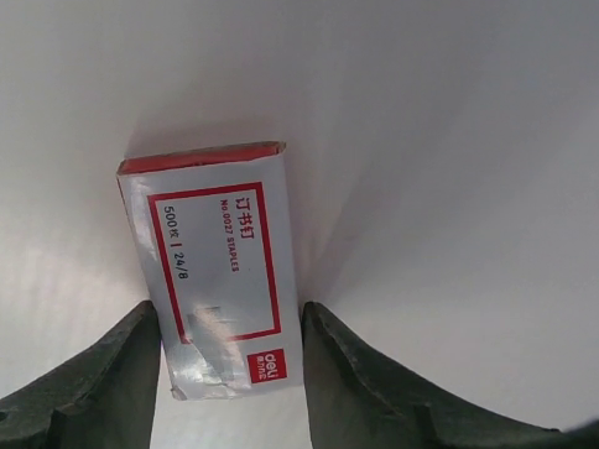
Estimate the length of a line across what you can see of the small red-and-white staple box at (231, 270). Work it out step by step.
True span ≈ 3.7 cm
Endpoints: (146, 282), (292, 263)
Span in the image = √((292 − 146)² + (282 − 263)²) = 147 px
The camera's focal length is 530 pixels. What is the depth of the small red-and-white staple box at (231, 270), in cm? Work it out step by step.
Distance = focal length × true span / span in the image = 530 × 3.7 / 147 = 13.3 cm
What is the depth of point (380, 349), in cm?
15.9
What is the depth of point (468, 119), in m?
0.127
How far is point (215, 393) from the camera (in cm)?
14.8
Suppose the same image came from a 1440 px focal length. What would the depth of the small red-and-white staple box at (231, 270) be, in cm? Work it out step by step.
Distance = focal length × true span / span in the image = 1440 × 3.7 / 147 = 36.2 cm
